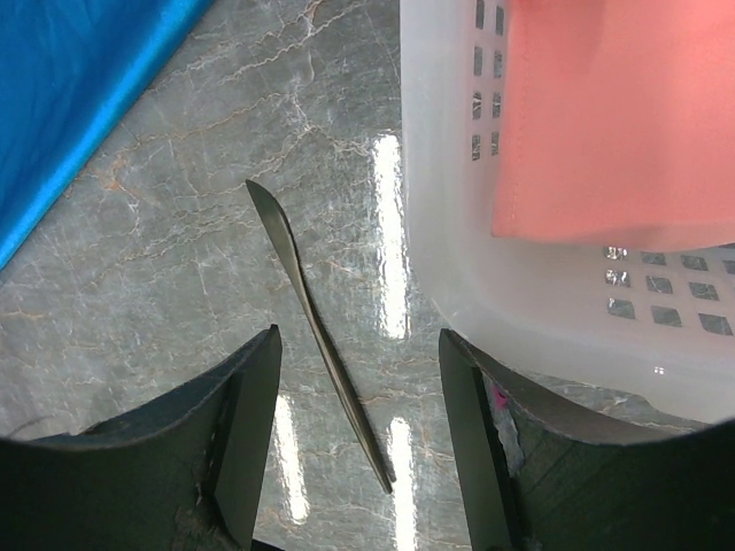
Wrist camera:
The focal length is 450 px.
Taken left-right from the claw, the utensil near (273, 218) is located 0.050 metres to the left.
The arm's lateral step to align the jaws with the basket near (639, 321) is 0.070 metres to the right.
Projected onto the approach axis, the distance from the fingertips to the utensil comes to 0.111 metres.
